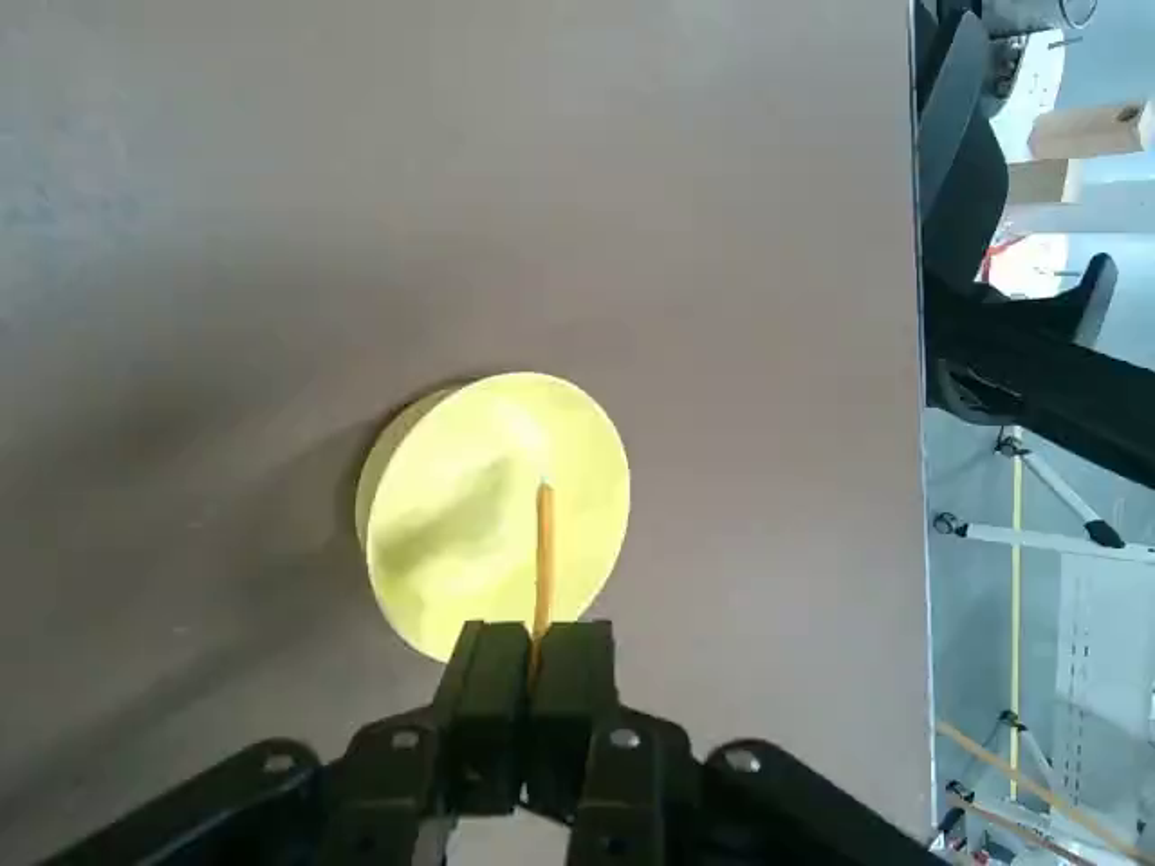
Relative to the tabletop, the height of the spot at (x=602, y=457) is 1.5 inches.
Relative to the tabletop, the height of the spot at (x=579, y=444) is 1.2 inches.
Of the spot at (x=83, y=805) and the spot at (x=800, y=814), the spot at (x=800, y=814) is higher.
